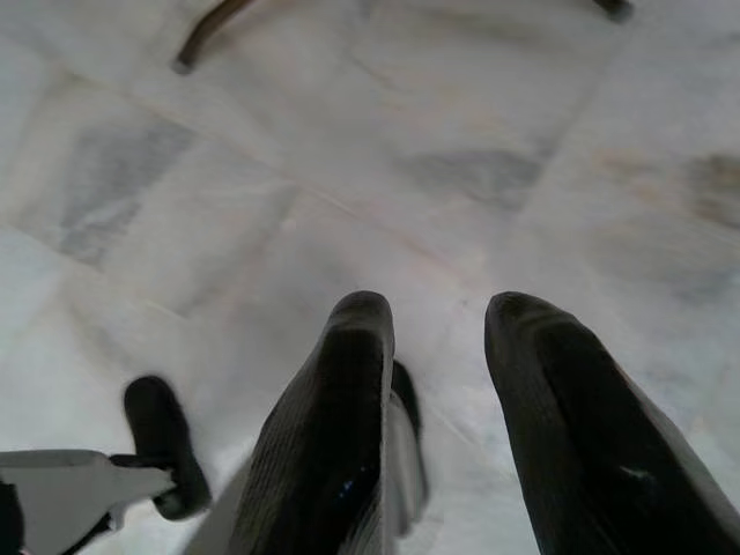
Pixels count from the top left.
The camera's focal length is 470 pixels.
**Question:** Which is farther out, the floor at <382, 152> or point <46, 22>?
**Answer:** point <46, 22>

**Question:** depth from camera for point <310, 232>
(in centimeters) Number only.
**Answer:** 65.8

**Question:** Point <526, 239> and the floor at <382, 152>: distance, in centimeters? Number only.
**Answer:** 23.4

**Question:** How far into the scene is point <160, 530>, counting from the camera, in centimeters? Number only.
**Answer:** 64.1

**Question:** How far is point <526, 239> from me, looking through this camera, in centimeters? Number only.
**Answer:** 63.4

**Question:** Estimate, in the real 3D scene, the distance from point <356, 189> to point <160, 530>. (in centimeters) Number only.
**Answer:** 54.4

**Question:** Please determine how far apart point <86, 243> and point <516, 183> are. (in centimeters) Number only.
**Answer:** 62.9

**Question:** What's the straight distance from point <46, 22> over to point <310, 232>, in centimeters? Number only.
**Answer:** 65.8

